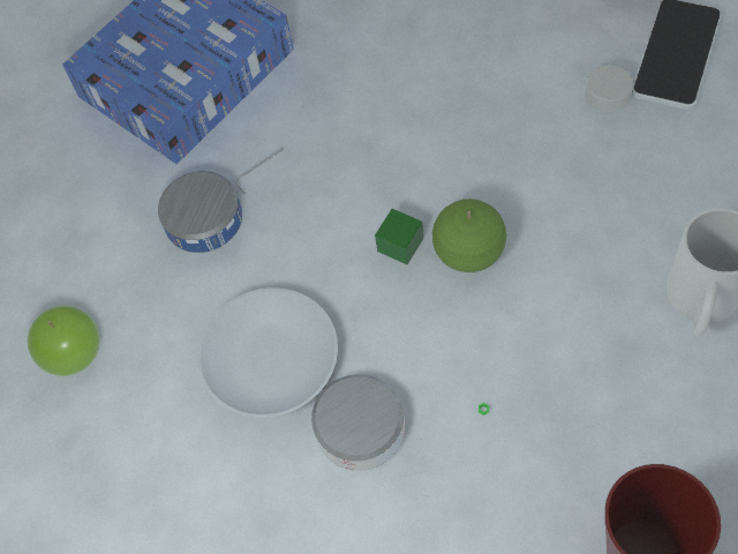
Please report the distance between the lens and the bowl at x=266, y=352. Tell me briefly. 106.1 cm.
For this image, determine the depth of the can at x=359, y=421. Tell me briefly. Its depth is about 98.6 cm.
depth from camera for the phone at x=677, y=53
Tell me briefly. 119.0 cm, roughly.
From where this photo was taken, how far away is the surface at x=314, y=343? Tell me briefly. Depth: 105.7 cm.
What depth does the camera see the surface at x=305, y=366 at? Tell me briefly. The camera is 105.1 cm from the surface at x=305, y=366.
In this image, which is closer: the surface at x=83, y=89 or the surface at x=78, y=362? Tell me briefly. The surface at x=78, y=362 is the nearer one.
